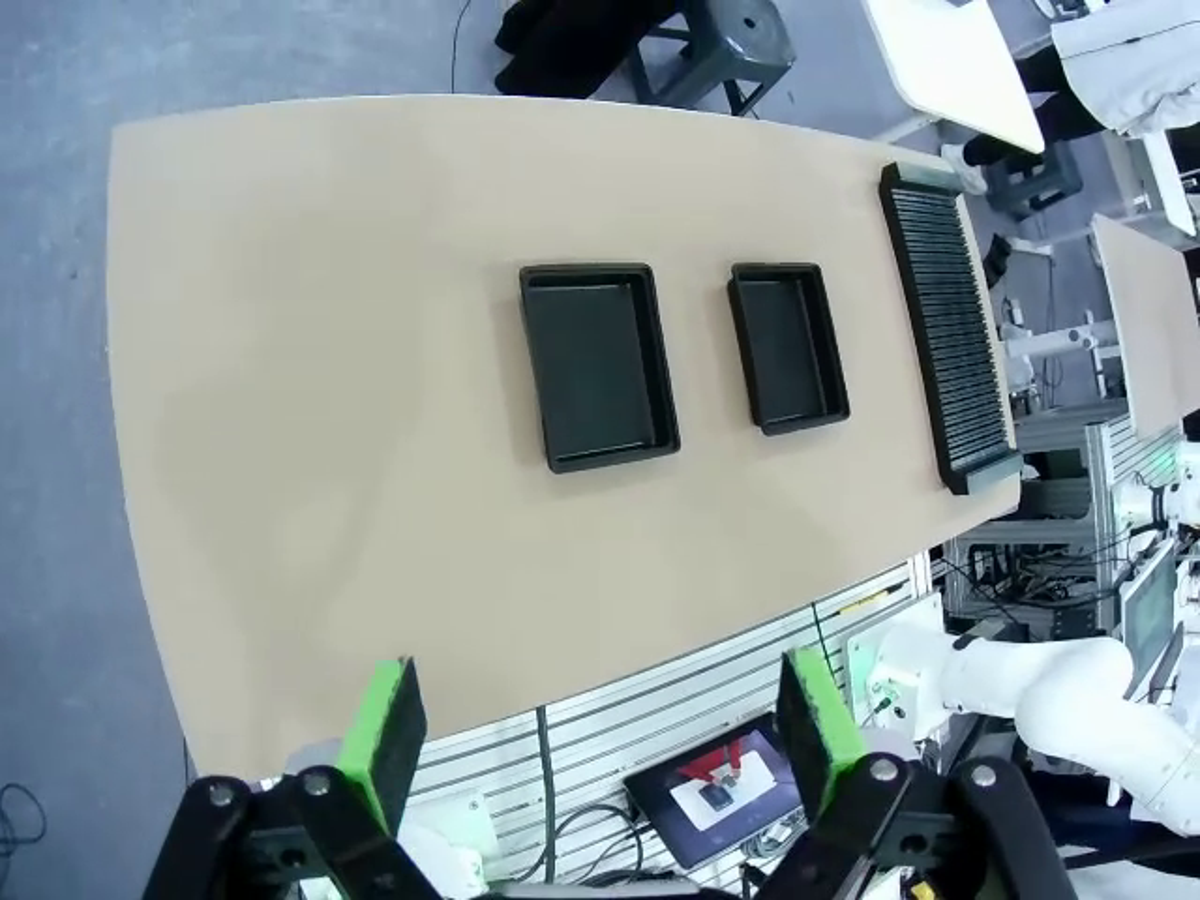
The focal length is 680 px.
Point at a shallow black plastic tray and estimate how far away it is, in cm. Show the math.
Position in the image: (593, 329)
Opposite edges: (583, 265), (615, 463)
Apparent size = sqrt((615 - 583)^2 + (463 - 265)^2) = 201 px
Real size: about 18.9 cm
Depth = focal length * real size / apparent size = 680 * 18.9 / 201 = 63.9 cm
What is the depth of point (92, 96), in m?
1.067
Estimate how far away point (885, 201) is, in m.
0.865
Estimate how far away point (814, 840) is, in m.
0.084
